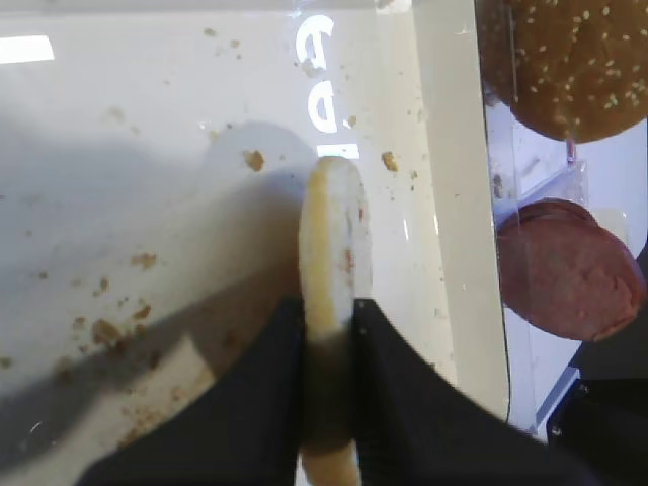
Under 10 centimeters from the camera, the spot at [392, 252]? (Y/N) N.
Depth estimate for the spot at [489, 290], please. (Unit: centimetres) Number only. 23.6
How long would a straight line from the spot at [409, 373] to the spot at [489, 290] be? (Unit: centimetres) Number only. 16.7
